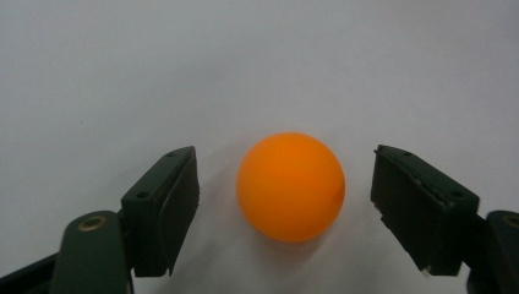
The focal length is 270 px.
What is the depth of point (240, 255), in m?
0.107
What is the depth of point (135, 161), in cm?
12.1
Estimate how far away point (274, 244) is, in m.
0.110
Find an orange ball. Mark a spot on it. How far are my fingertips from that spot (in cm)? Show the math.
Where the fingertips would meet: pixel (282, 164), depth: about 11.4 cm
Orange ball: pixel (291, 186), depth: about 8.5 cm
Forward = object depth - fingertip depth = 8.5 - 11.4 = -2.9 cm
Right of the fingertips: about 0.1 cm
Down from the fingertips: about 0.5 cm
Straight-line distance = sqrt(forward^2 + right^2 + down^2) = sqrt((-2.9)^2 + 0.1^2 + 0.5^2) = 2.9 cm
